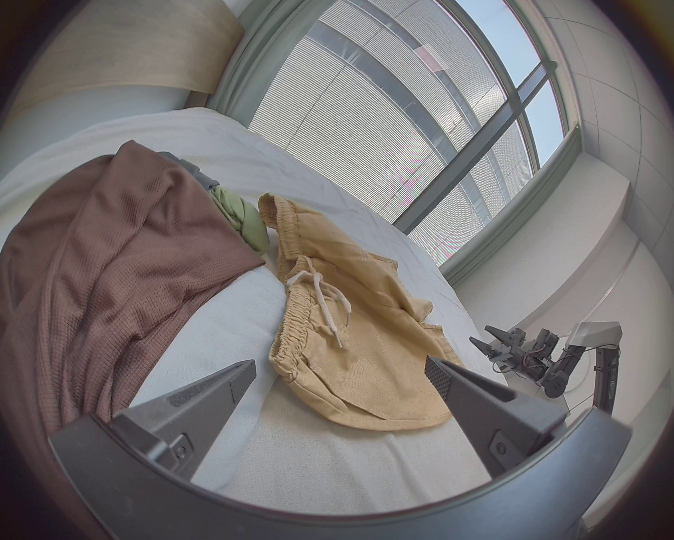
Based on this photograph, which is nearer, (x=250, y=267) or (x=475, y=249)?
(x=250, y=267)

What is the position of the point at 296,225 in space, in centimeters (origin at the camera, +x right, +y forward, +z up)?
(-5.7, 25.0, 6.4)

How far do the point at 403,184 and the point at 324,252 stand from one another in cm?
133.0

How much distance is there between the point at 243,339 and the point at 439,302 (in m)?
0.77

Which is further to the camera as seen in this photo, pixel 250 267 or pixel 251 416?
pixel 250 267

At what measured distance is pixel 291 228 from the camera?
9.82 inches

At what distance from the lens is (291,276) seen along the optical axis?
246 mm

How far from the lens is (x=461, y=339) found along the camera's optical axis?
593mm

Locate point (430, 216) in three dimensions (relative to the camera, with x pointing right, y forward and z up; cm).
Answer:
(80.3, 141.3, 45.6)

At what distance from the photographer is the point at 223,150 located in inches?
16.15

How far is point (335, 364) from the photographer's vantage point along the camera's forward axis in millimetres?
208

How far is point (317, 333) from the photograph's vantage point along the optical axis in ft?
0.66

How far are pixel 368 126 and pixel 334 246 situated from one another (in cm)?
115.5

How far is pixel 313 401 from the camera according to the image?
152 millimetres

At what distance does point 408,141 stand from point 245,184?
122.6cm

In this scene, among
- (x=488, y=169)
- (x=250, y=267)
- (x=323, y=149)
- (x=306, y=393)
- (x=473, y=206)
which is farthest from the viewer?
(x=473, y=206)

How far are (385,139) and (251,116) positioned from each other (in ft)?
2.77

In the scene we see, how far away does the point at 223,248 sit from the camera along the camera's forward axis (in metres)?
0.18

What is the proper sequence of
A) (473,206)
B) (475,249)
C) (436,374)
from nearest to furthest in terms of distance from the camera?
(436,374) < (473,206) < (475,249)

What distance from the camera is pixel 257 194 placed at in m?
0.37

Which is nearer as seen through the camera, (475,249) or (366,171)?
(366,171)

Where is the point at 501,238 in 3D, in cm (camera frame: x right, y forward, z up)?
(172.5, 148.1, 32.7)

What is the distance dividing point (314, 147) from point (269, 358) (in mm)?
1224
